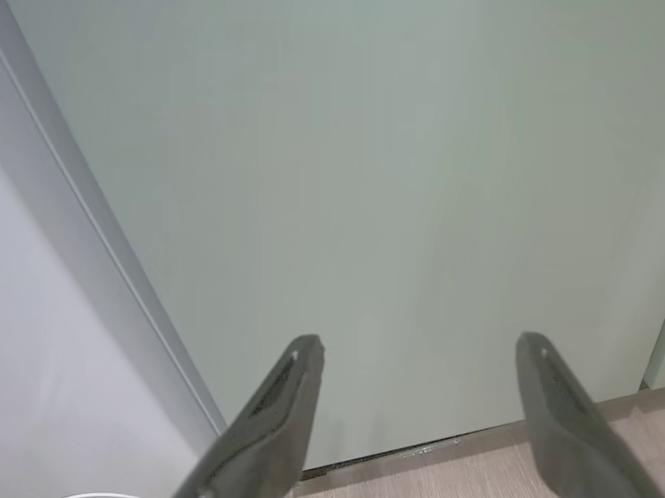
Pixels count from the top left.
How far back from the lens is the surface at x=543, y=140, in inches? about 12.3 in
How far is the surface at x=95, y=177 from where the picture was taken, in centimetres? about 31.6 cm
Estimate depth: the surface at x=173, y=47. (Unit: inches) about 10.7 in
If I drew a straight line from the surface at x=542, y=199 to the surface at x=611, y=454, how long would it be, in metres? about 0.300 m
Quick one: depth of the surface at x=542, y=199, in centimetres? about 33.8 cm
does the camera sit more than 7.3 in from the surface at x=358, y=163 yep
